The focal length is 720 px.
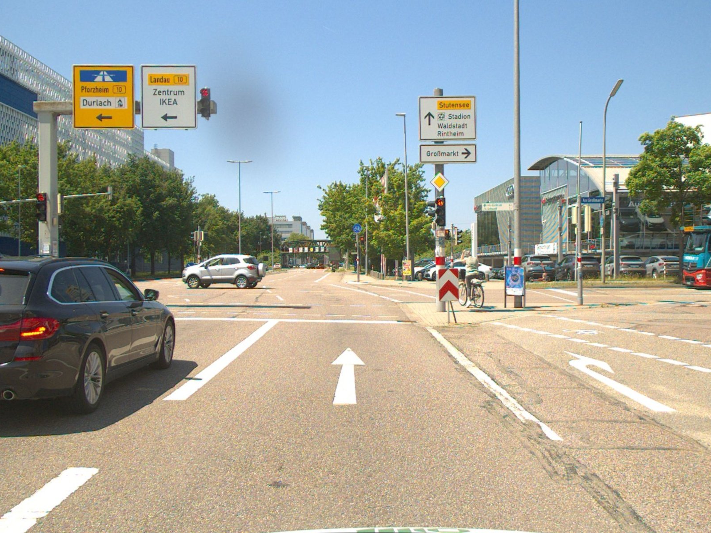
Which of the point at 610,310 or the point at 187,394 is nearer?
the point at 187,394

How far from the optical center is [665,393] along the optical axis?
8749 mm

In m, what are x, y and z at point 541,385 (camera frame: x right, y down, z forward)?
(2.39, 1.46, 9.21)

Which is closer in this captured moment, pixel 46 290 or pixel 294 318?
pixel 46 290

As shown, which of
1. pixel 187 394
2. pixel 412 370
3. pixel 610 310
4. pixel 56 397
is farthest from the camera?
pixel 610 310

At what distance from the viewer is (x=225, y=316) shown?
61.3 ft

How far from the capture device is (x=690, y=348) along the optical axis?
13.3 metres

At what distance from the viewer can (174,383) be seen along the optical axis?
8960mm

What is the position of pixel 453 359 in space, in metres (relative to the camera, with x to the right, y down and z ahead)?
(1.56, 1.40, 11.37)

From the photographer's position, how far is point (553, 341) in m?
14.0

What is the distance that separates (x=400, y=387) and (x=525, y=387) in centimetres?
160

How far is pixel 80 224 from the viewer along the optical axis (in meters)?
68.0

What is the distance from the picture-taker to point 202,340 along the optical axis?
44.9 feet

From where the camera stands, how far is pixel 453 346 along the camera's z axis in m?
13.0

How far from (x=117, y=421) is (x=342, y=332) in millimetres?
8450

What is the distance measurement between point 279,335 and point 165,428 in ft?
26.6

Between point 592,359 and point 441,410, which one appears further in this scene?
point 592,359

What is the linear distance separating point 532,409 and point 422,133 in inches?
563

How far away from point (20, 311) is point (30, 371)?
0.49 m

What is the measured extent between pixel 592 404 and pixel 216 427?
4204 millimetres

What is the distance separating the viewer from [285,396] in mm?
8141

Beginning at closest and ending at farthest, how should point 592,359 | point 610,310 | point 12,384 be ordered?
point 12,384, point 592,359, point 610,310

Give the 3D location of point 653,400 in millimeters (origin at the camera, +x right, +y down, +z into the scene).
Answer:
(3467, 1494, 8277)
